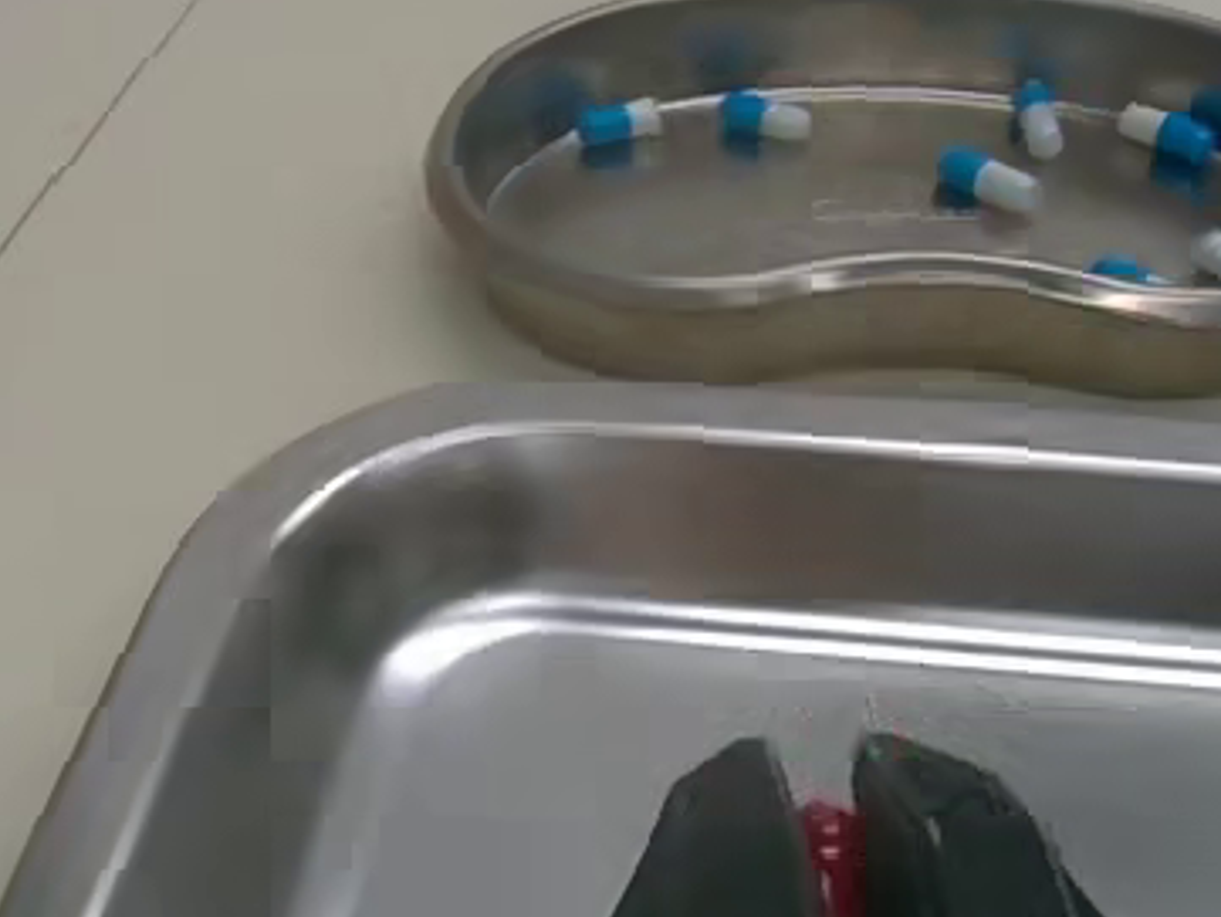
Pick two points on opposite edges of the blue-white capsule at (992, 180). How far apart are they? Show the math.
True span ≈ 2.2 cm
Edges: (938, 164), (1038, 195)
Span in the image = √((1038 − 938)² + (195 − 164)²) = 105 px
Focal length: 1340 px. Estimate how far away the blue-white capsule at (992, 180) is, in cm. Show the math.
Depth = focal length × true span / span in the image = 1340 × 2.2 / 105 = 28.1 cm
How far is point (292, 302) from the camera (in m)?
0.253
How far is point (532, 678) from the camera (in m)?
0.193
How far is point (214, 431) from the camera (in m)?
0.230
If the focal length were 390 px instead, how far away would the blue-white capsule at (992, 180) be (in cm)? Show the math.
Depth = focal length × true span / span in the image = 390 × 2.2 / 105 = 8.2 cm
